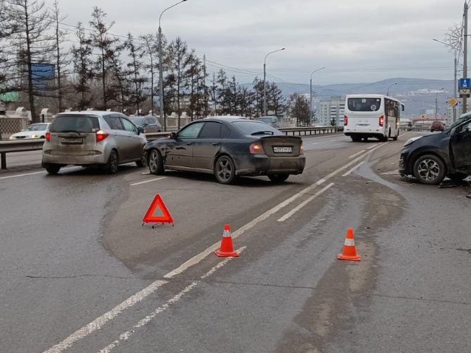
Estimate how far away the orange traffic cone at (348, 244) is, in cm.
743.8
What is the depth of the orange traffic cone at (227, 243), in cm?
748.4
